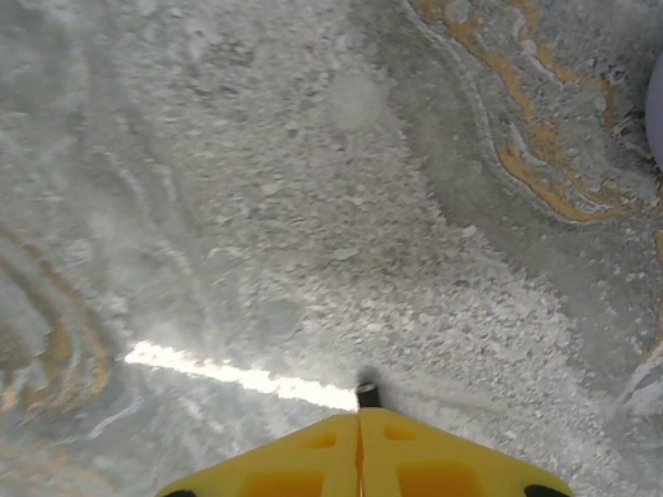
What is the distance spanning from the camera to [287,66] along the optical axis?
0.354 feet

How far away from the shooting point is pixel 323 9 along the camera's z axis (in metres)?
0.104

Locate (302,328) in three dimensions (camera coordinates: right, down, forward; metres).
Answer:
(-0.007, 0.020, 0.126)

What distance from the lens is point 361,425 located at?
0.271 ft

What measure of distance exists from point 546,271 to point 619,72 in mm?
47

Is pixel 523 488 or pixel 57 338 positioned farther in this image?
pixel 57 338

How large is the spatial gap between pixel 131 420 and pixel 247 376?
34mm

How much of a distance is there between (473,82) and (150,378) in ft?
0.351

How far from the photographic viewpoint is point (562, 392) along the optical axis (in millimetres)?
128

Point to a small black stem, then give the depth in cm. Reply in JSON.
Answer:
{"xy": [365, 393], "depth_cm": 13.0}

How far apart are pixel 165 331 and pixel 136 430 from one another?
0.031 metres

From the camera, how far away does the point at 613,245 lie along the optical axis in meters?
0.116

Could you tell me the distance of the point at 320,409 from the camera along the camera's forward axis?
13.2 centimetres

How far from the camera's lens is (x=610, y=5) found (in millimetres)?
101

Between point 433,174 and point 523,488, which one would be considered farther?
point 433,174

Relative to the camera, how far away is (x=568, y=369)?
0.413ft

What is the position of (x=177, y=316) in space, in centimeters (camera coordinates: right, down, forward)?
(-3.8, 1.7, 12.6)

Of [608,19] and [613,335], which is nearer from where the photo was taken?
[608,19]
